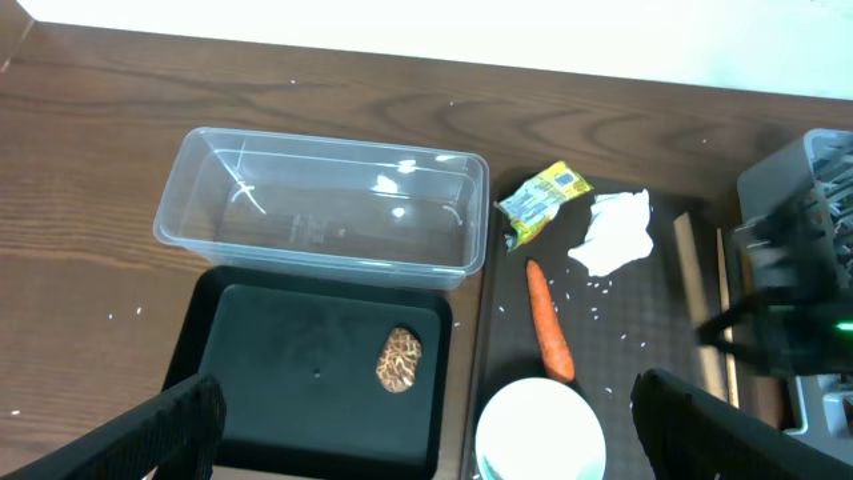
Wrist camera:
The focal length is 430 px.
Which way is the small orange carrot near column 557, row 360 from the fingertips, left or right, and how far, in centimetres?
right: 13.1 centimetres
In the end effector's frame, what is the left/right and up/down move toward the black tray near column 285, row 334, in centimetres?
left: 15.6 centimetres / down: 22.5 centimetres
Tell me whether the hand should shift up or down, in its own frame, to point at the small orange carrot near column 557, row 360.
down
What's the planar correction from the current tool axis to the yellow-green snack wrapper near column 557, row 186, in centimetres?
right: 15.0 centimetres / down: 9.3 centimetres
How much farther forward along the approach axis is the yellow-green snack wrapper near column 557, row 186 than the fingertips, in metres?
0.413 metres
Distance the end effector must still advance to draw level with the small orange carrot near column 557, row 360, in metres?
0.273 metres
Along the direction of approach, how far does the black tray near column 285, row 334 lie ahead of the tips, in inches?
12.0 inches
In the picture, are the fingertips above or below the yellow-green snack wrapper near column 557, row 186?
below
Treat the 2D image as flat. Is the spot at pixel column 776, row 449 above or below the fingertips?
below
